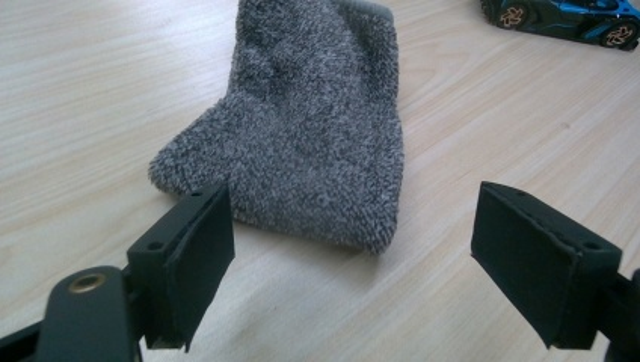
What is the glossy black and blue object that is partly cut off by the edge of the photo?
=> It is a toy car.
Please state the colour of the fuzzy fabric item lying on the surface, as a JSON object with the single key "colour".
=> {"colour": "grey"}
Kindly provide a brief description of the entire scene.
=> A piece of fuzzy grey fabric lies on a light wood-grain surface, with a blue and black toy car partly visible at the upper right. Two dark gripper fingers extend into view from the lower left and lower right.
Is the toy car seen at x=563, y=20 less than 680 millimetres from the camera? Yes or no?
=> Yes.
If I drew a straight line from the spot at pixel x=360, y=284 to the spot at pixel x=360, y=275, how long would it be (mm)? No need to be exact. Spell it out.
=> Four millimetres.
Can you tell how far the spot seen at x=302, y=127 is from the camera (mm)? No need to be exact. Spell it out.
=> One hundred fifty-three millimetres.
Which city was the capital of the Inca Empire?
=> The capital of the Inca Empire was Cusco.
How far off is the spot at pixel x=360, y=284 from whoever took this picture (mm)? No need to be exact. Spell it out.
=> One hundred forty-seven millimetres.
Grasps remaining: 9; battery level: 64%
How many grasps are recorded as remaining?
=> 9 grasps
